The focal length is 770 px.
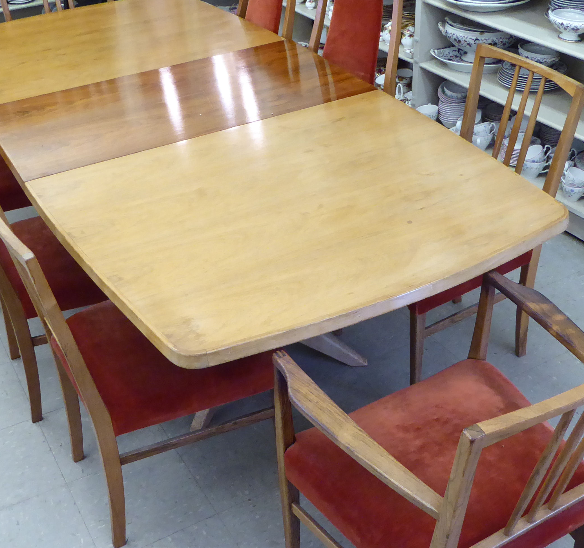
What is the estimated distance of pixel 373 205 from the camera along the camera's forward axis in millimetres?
1669

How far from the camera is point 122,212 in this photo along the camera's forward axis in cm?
170

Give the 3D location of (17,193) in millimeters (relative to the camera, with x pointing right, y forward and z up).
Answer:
(-881, 2469, 255)

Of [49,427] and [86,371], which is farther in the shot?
[49,427]

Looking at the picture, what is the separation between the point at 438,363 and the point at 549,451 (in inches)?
49.1

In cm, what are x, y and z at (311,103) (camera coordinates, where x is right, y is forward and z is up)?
(6, 217, 47)

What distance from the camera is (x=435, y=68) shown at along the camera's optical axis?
3.26m

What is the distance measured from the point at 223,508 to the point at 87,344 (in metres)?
0.54

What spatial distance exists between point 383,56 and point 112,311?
2624mm

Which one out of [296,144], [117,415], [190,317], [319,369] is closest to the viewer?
[190,317]

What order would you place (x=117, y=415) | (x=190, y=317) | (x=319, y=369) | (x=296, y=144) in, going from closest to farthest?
(x=190, y=317), (x=117, y=415), (x=296, y=144), (x=319, y=369)

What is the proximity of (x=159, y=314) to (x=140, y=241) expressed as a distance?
271mm

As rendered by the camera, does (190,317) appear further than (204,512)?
No

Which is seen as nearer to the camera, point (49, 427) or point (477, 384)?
point (477, 384)

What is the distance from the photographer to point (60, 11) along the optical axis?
10.3ft

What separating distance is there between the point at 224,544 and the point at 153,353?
1.63ft

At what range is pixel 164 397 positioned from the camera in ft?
5.36

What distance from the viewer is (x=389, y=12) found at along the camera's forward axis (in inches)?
146

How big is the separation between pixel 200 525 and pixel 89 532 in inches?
10.7

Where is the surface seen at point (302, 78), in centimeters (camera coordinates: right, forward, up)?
(3, 234, 59)

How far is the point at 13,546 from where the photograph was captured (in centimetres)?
182

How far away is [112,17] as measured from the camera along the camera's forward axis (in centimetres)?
301

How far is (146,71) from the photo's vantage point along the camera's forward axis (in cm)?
247
